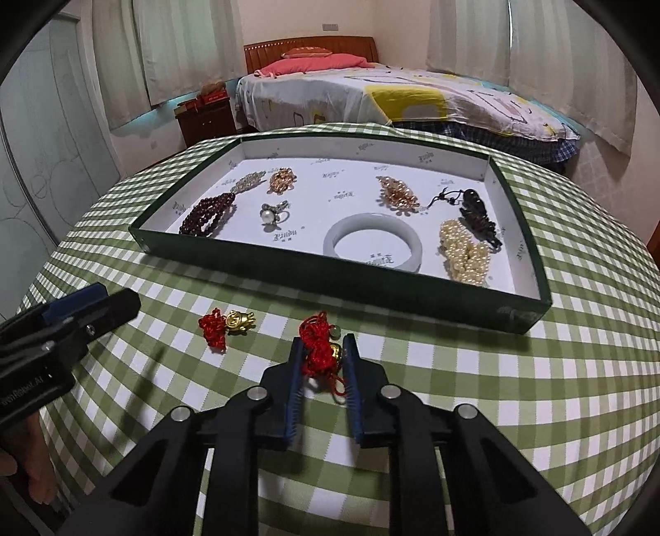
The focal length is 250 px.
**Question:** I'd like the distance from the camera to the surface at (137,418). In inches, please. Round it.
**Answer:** 4

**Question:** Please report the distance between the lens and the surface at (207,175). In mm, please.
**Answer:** 268

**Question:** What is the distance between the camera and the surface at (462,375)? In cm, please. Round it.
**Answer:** 11

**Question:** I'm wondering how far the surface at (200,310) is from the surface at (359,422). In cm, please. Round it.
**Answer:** 14

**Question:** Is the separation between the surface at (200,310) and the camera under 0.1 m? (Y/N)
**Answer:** N

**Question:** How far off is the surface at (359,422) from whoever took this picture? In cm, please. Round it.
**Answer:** 7

